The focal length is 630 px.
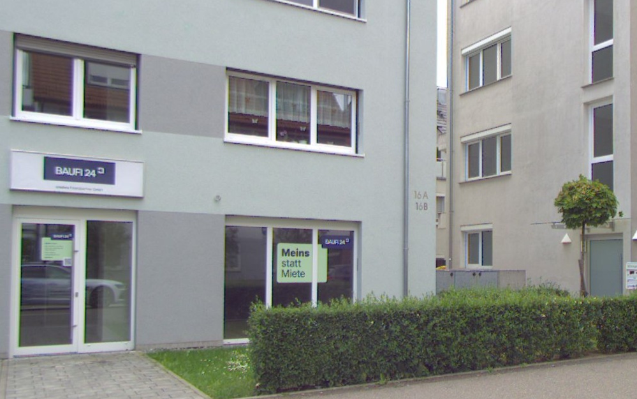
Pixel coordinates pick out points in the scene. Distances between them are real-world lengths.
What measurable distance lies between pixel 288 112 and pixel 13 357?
6403 millimetres

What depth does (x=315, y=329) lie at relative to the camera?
7.44m

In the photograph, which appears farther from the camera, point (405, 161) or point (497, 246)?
point (497, 246)

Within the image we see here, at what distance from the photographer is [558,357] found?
8851 millimetres

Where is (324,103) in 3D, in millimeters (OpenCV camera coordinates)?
(153, -1928, 13389)

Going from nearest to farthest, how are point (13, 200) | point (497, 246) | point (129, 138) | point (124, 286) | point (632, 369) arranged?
point (632, 369)
point (13, 200)
point (129, 138)
point (124, 286)
point (497, 246)

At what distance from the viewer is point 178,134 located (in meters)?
11.7

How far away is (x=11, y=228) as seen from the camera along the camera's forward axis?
10.7 m

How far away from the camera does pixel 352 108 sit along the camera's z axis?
13.4 metres

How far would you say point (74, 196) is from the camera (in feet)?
35.7

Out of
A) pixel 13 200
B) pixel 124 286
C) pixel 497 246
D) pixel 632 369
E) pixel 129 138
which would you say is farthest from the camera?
pixel 497 246

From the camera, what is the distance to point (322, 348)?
758 cm

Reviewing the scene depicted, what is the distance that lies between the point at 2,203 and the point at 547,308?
8557 millimetres

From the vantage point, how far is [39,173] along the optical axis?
10663mm

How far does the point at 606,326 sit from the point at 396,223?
5104mm

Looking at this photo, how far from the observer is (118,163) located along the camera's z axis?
1119 centimetres

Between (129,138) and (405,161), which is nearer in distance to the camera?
(129,138)

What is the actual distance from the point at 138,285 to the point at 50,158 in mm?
2412

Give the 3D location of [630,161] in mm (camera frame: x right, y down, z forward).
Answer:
(7230, -876, 13949)

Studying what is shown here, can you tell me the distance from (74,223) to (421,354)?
20.9 ft

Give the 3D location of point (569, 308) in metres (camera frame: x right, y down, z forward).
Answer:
(3.81, 1.58, 9.14)

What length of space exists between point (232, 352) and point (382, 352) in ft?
10.0

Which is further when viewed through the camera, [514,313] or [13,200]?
[13,200]
